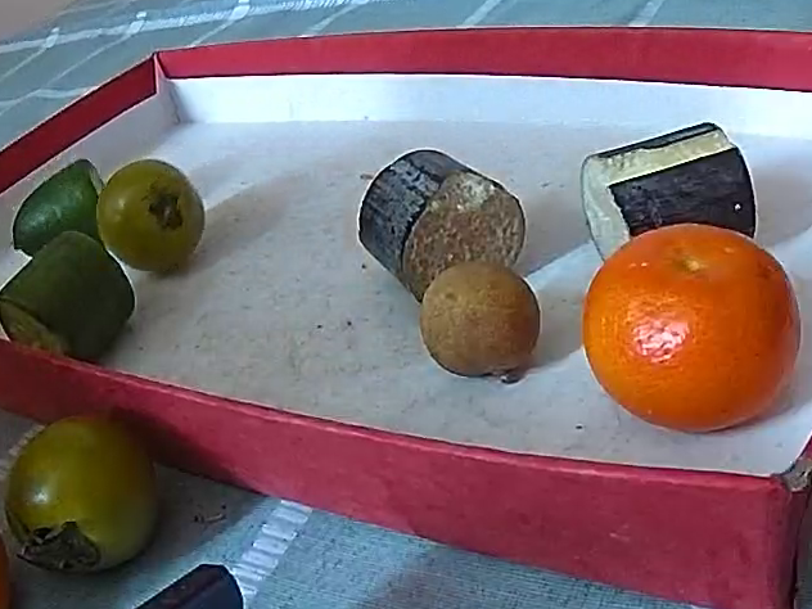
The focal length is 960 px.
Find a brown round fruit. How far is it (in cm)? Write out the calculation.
Position in the image: (481, 319)
Edges: (419, 317), (540, 321)
Span in the image = sqrt((540 - 419)**2 + (321 - 317)**2) = 121 px
Physical span ~ 2.7 cm
Depth = focal length * physical span / span in the image = 960 * 2.7 / 121 = 21.4 cm
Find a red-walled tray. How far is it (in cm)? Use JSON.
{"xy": [589, 504], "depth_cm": 15.1}
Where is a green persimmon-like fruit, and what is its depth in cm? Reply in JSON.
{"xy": [81, 491], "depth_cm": 17.7}
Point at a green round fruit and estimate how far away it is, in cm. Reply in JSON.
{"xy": [149, 215], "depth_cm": 27.5}
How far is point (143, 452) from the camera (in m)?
0.191
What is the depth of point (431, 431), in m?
0.213
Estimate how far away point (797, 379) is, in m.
0.205
